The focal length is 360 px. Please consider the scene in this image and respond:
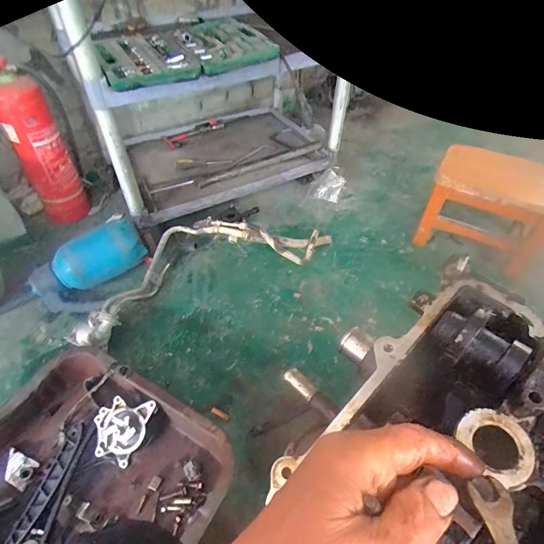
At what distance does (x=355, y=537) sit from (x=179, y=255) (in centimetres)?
94.0

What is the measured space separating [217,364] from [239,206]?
0.51 meters

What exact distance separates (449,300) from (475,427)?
0.289 ft

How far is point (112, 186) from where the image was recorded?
1234 millimetres

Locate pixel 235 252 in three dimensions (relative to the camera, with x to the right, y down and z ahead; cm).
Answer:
(-10.5, -5.8, 103.2)

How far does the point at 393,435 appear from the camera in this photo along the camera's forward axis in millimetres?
165

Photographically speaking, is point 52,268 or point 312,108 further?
point 312,108

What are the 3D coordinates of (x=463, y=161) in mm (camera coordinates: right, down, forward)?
(481, -277, 891)

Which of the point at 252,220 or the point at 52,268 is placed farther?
the point at 252,220

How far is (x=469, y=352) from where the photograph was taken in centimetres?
22.7

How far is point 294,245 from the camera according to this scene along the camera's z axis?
3.164 feet

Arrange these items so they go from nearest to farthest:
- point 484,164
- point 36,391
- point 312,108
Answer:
point 36,391 < point 484,164 < point 312,108

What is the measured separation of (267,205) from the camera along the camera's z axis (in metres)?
1.17

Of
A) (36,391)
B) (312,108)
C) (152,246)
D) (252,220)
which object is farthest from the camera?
(312,108)

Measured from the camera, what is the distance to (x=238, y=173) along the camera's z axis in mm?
1105

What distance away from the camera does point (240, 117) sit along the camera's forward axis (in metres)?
1.29

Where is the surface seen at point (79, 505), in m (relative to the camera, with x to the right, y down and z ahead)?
(-0.340, 0.414, 0.629)

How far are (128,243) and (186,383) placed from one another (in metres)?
0.42

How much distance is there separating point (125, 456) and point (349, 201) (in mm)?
922

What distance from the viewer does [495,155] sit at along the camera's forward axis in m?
0.86

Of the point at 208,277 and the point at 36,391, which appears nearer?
the point at 36,391

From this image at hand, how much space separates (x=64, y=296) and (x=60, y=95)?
1.886 ft

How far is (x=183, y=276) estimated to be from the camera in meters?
0.98
